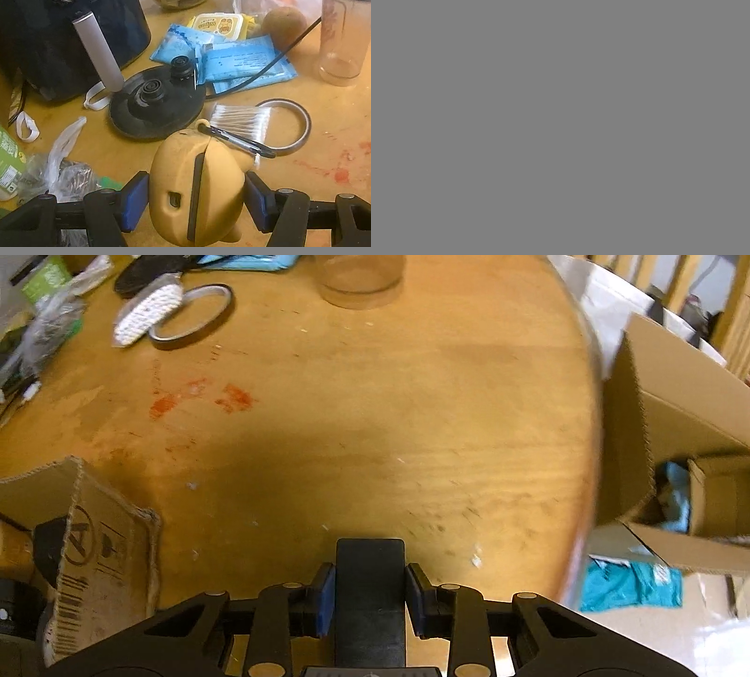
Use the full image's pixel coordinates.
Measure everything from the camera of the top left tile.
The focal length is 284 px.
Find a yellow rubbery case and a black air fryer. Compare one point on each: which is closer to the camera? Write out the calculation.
Yellow rubbery case: at (197, 190), depth ≈ 12.1 cm
Black air fryer: at (57, 11), depth ≈ 33.0 cm
Compare the depths: 12.1 < 33.0
Answer: yellow rubbery case
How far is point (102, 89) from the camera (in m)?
0.42
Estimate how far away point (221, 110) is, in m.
0.33
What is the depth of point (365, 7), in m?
0.26
